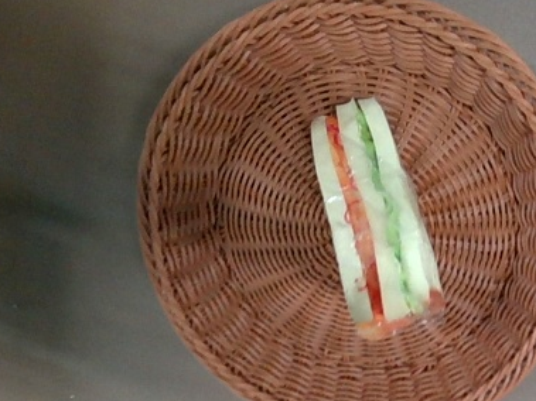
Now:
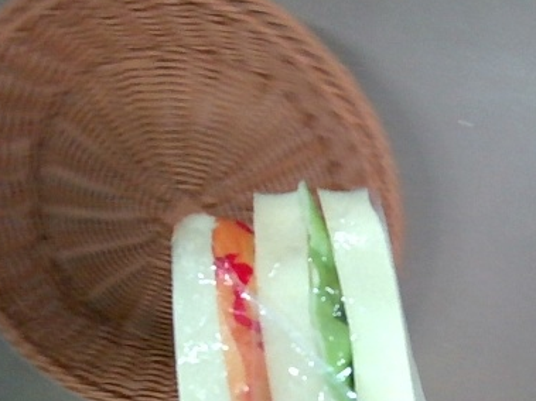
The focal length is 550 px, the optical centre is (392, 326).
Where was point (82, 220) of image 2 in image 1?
[257, 217]
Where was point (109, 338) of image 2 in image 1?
[256, 331]
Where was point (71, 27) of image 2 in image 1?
[299, 38]
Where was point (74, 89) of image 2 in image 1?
[278, 92]
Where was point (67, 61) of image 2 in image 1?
[282, 66]
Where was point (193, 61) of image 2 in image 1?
[400, 81]
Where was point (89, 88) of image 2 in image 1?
[293, 93]
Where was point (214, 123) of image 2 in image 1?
[406, 144]
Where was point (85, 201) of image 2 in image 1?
[264, 199]
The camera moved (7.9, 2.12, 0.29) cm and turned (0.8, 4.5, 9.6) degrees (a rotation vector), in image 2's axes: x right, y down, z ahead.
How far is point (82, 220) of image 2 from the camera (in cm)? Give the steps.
In image 1: (257, 217)
Lens distortion: small
Corrected for the turn = (257, 217) rotated by (-0.8, -4.5, -9.6) degrees = (195, 251)
Parallax in x = 195 - 82 = 113 px
Pixels from centre = 195 - 392 = -197 px
Depth = (focal length * move right - pixels from centre * move ahead) / parallax = (550 * 7.9 - (-197) * 0.29) / 113 = (4345 - (-57.13)) / 113 = 4402.13 / 113 = 39.0 cm
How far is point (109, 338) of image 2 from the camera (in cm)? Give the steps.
In image 1: (256, 331)
Lens distortion: small
Corrected for the turn = (256, 331) rotated by (-0.8, -4.5, -9.6) degrees = (213, 366)
Parallax in x = 213 - 109 = 104 px
Pixels from centre = 213 - 392 = -179 px
Depth = (focal length * move right - pixels from centre * move ahead) / parallax = (550 * 7.9 - (-179) * 0.29) / 104 = (4345 - (-51.91)) / 104 = 4396.91 / 104 = 42.3 cm
